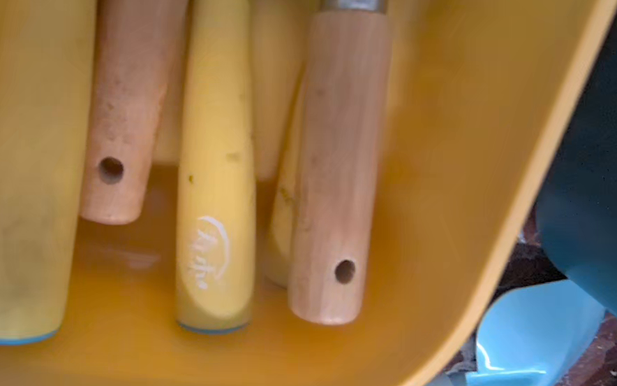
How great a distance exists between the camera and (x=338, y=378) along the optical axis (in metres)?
0.139

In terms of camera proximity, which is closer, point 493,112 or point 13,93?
point 13,93

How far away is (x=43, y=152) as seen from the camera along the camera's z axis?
4.03 inches

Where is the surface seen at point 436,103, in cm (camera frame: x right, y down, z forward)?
(4.0, -2.6, 15.5)

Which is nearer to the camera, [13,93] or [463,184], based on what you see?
[13,93]

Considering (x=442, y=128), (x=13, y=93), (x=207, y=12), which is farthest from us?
(x=442, y=128)

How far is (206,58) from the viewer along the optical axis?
128 mm

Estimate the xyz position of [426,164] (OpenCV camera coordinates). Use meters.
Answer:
(0.037, -0.008, 0.155)

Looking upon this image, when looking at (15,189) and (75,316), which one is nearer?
(15,189)

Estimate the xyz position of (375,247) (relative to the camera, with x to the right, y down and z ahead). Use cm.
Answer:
(2.2, 1.7, 16.1)

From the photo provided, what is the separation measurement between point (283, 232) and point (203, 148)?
40 mm

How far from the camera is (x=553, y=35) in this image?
0.125m

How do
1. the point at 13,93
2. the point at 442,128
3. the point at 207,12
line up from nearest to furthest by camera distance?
the point at 13,93, the point at 207,12, the point at 442,128

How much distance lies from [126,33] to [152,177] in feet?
0.162

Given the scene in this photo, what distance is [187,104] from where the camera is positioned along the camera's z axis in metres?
0.129

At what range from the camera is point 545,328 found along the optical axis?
0.214 m

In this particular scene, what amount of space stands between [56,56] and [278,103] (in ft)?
0.244

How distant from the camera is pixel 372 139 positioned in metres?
0.132

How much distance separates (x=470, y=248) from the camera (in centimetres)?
13.6

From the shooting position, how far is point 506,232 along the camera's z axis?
12.9cm

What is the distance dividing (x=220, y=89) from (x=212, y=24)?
0.054 feet

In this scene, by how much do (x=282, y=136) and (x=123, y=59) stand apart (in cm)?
6.2

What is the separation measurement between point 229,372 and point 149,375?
0.023m
